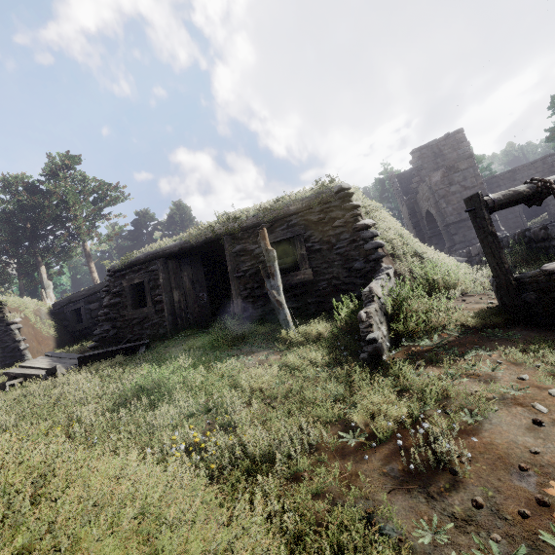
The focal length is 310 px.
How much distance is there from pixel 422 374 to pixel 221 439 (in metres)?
2.20

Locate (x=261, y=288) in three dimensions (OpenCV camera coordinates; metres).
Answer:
(-0.44, 0.30, 8.22)

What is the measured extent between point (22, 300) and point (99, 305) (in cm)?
305

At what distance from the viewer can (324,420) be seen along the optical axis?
3193 mm

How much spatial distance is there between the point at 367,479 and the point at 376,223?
6.44 m

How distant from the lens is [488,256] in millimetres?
4637

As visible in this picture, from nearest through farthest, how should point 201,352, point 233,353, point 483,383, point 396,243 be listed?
1. point 483,383
2. point 233,353
3. point 201,352
4. point 396,243

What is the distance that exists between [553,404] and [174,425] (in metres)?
3.76

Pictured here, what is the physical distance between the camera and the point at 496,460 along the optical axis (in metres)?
2.26

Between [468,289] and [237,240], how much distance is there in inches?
225

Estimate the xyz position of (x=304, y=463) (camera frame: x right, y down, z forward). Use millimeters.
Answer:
(217, 1539, 2565)

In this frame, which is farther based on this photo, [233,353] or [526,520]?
[233,353]

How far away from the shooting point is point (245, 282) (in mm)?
8430

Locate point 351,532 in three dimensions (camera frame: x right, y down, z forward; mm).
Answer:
(433, 1513, 1853)

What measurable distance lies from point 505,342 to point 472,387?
1.24 metres

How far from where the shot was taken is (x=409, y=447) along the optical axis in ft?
8.40

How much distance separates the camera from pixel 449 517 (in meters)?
1.93

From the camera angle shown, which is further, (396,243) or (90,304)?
(90,304)

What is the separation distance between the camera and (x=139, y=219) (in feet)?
151

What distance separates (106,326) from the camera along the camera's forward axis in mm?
10473

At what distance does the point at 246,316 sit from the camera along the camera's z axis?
760 centimetres

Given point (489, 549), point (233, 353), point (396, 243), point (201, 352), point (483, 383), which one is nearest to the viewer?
point (489, 549)

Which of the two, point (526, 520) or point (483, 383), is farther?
point (483, 383)
